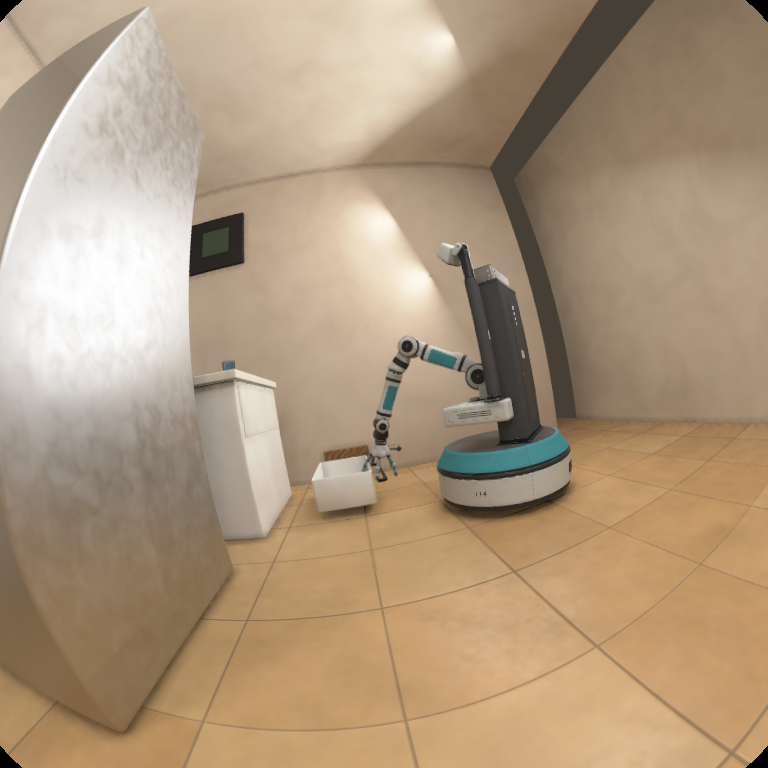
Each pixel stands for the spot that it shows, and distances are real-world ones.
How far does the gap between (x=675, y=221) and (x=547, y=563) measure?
2119mm

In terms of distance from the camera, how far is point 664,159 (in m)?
1.081

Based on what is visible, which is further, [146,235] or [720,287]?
[720,287]

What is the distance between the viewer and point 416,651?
1.574ft

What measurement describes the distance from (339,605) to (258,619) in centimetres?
22.2

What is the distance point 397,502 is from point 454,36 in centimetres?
278.1

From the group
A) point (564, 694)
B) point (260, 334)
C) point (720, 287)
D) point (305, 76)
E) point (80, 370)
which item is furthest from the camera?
point (260, 334)

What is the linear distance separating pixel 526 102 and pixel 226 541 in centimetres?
347.6

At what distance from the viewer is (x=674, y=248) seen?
4.234 feet

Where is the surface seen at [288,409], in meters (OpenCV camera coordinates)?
(-0.683, 0.182, 2.201)

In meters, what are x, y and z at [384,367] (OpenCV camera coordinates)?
(0.004, -0.119, 2.297)

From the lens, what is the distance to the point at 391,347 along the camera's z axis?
7.588 feet

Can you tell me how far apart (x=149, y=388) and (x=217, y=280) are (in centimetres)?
188.6

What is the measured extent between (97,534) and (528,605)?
89.6cm

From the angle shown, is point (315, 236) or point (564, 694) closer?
point (564, 694)

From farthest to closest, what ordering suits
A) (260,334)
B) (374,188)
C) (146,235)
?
(374,188) → (260,334) → (146,235)

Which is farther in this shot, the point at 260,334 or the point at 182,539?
the point at 260,334

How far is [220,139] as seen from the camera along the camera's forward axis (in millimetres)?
1658

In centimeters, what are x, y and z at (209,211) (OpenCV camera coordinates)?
(-153.5, -151.8, 222.1)

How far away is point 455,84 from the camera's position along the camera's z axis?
150.4cm

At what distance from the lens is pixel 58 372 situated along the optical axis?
0.348 meters

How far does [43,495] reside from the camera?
0.265 m

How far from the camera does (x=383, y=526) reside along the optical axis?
4.005ft
